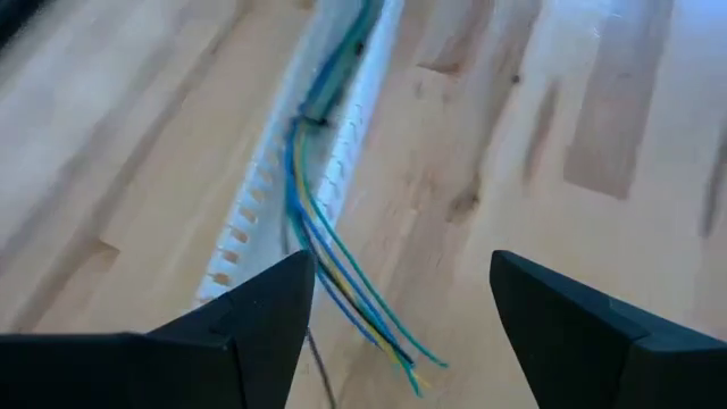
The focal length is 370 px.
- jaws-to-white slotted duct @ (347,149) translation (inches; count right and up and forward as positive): [-1.0, 0.1, 6.9]
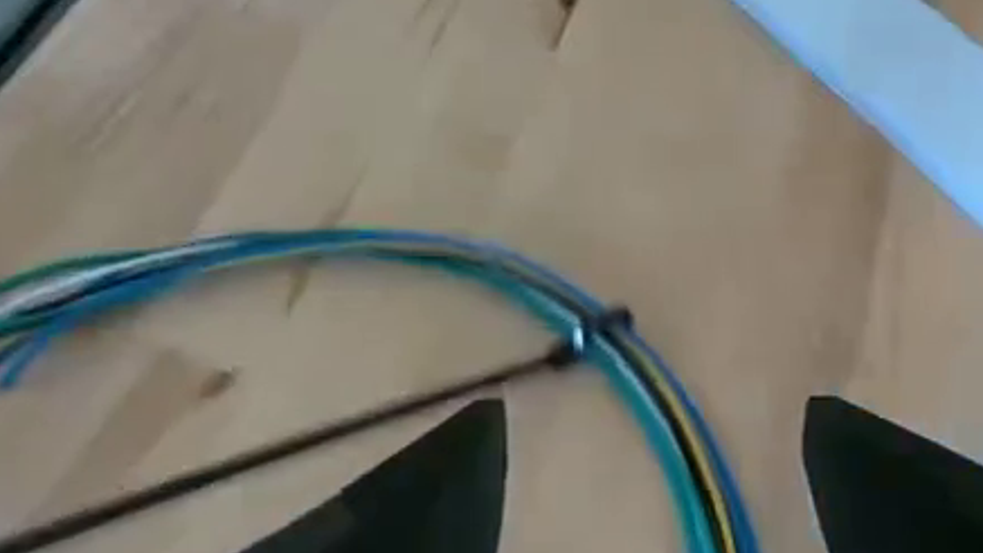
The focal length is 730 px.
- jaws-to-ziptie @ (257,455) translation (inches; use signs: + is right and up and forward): [-4.1, -2.0, 3.2]
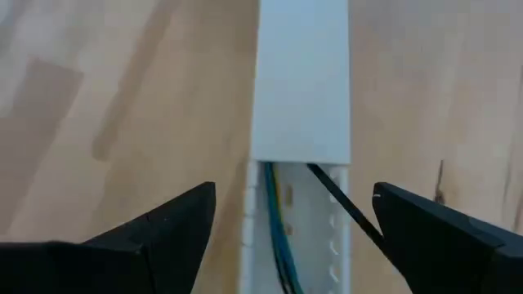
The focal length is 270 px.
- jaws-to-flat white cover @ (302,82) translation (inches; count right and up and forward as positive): [0.4, 1.6, 1.9]
